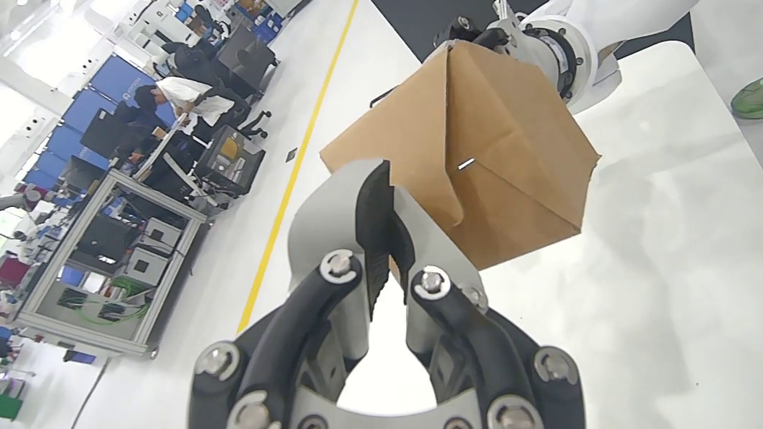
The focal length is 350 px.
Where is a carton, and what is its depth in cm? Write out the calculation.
Pixel: (507, 153)
Edges: (401, 82), (544, 247)
Apparent size = √((544 − 401)² + (247 − 82)²) = 218 px
Actual size ≈ 8.4 cm
Distance = focal length × actual size / apparent size = 350 × 8.4 / 218 = 13.5 cm
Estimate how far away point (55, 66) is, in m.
5.036
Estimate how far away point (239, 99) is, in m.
3.474
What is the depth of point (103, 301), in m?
2.411
